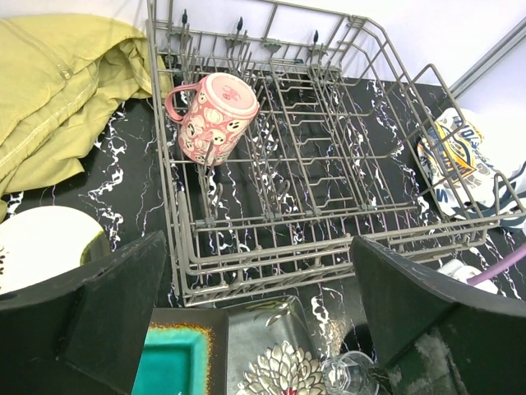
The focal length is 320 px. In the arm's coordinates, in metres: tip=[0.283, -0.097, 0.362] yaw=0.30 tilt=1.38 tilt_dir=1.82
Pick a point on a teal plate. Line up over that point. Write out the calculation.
Teal plate: at (183, 358)
Where the gripper would land: (193, 325)
Error right in the image: about -0.006 m
Error up in the image: about -0.037 m
Image right, in the arm's axes = (cos(yaw), sin(yaw)) = (cos(0.30), sin(0.30)) = (0.955, 0.296)
Image up, in the arm's axes = (-sin(yaw), cos(yaw)) = (-0.296, 0.955)
Move = error right * image right + error up * image up = -0.006 * (0.955, 0.296) + (-0.037) * (-0.296, 0.955) = (0.005, -0.037) m
Goal = tip + move = (0.283, -0.097) + (0.005, -0.037) = (0.288, -0.134) m
Length of the move = sqrt(0.005^2 + (-0.037)^2) = 0.037 m
Lined up before moving (within 0.02 m)? 0.037 >= 0.02, so no
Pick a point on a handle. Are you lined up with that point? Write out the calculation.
Handle: at (168, 102)
Where the gripper would land: (193, 325)
Error right in the image: about -0.080 m
Error up in the image: about 0.320 m
Image right, in the arm's axes = (cos(yaw), sin(yaw)) = (cos(0.30), sin(0.30)) = (0.955, 0.296)
Image up, in the arm's axes = (-sin(yaw), cos(yaw)) = (-0.296, 0.955)
Move = error right * image right + error up * image up = -0.080 * (0.955, 0.296) + 0.320 * (-0.296, 0.955) = (-0.171, 0.282) m
Goal = tip + move = (0.283, -0.097) + (-0.171, 0.282) = (0.112, 0.185) m
Length of the move = sqrt((-0.171)^2 + 0.282^2) = 0.330 m
Lined up (within 0.02 m)? 0.330 >= 0.02, so no
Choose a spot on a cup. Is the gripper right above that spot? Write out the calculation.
Cup: at (225, 106)
Where the gripper would land: (193, 325)
Error right in the image: about -0.001 m
Error up in the image: about 0.259 m
Image right, in the arm's axes = (cos(yaw), sin(yaw)) = (cos(0.30), sin(0.30)) = (0.955, 0.296)
Image up, in the arm's axes = (-sin(yaw), cos(yaw)) = (-0.296, 0.955)
Move = error right * image right + error up * image up = -0.001 * (0.955, 0.296) + 0.259 * (-0.296, 0.955) = (-0.078, 0.247) m
Goal = tip + move = (0.283, -0.097) + (-0.078, 0.247) = (0.205, 0.150) m
Length of the move = sqrt((-0.078)^2 + 0.247^2) = 0.259 m
Lined up (within 0.02 m)? 0.259 >= 0.02, so no
